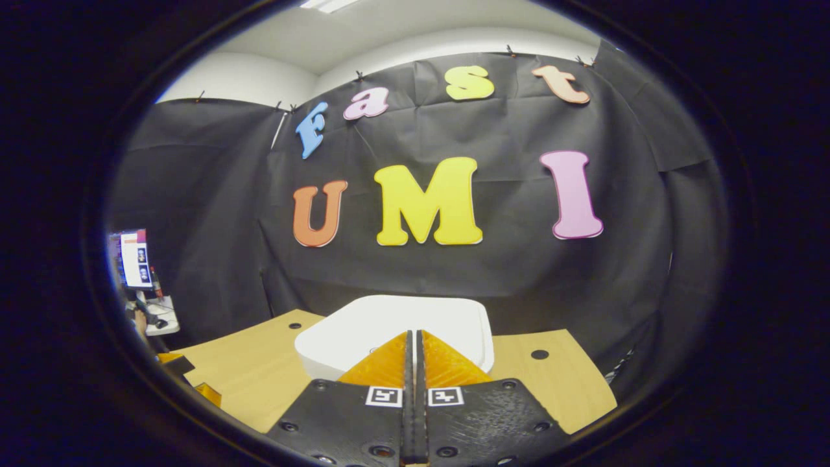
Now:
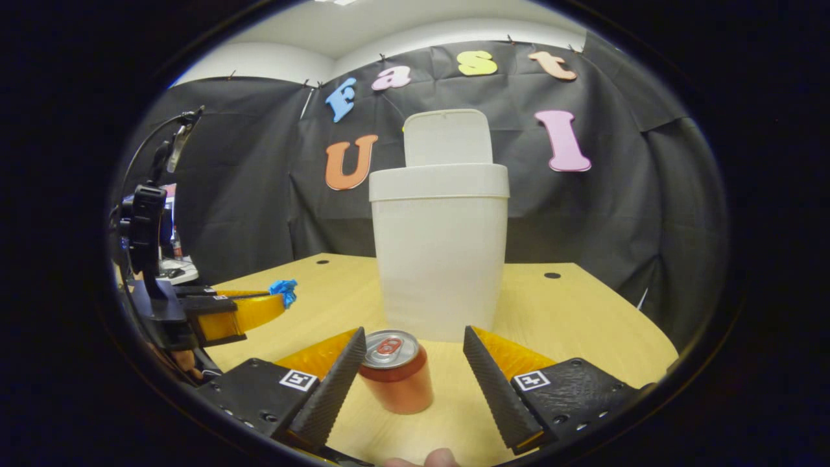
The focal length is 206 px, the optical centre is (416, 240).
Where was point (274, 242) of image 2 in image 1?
[249, 293]
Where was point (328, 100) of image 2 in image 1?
[298, 129]
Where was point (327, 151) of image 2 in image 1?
[294, 196]
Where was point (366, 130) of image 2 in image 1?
[336, 172]
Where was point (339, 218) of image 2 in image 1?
[310, 280]
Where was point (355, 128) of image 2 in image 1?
[324, 168]
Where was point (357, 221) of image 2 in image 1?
[329, 284]
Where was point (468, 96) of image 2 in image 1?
[456, 131]
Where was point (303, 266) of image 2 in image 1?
[277, 331]
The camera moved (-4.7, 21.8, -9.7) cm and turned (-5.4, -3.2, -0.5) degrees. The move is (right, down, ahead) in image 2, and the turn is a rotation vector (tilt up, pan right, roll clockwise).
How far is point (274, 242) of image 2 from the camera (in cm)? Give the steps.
Same point in image 1: (249, 293)
Lens distortion: too large to triangulate
Depth ≈ 92.8 cm
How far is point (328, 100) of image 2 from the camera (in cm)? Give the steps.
Same point in image 1: (298, 129)
Lens distortion: too large to triangulate
Depth ≈ 89.7 cm
